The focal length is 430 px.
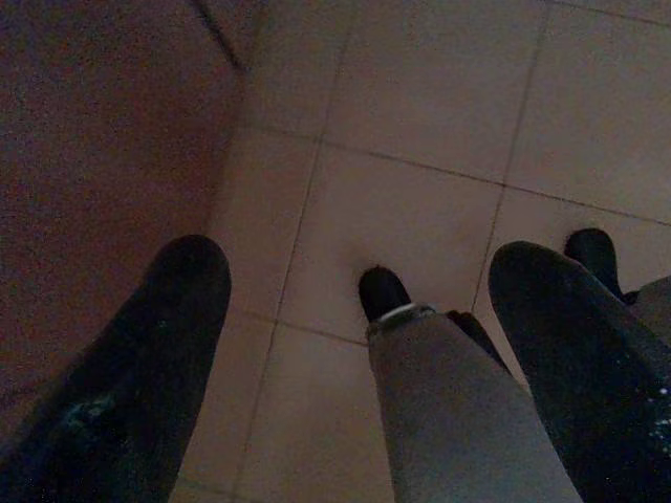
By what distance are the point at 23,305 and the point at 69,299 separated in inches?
1.89

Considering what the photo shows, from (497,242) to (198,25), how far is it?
1.619ft

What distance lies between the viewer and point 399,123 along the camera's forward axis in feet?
2.138

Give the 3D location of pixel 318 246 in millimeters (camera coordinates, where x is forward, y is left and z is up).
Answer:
(665, 32, 6)

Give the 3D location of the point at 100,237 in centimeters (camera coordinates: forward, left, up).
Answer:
(39.6, 22.3, 1.2)

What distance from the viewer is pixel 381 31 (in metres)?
0.652

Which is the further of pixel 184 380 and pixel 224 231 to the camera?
pixel 224 231

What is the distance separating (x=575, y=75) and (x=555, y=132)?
0.291 ft

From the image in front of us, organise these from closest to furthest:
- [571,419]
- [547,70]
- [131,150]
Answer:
[571,419] < [131,150] < [547,70]

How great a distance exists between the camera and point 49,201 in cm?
32.8

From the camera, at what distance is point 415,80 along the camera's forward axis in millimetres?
649

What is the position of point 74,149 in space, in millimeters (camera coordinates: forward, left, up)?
(337, 210, 81)

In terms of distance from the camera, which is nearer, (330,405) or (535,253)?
(535,253)

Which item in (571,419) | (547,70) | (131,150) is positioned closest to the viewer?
(571,419)

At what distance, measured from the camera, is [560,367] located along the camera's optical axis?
7.6 centimetres

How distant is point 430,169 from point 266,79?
292 mm

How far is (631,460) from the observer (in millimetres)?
60

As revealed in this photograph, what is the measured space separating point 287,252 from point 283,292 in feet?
0.212

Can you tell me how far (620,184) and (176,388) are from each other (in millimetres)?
718

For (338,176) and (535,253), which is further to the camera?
(338,176)

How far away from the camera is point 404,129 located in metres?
0.651

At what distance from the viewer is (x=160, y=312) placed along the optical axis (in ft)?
0.231

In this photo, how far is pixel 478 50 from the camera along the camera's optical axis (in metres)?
0.640
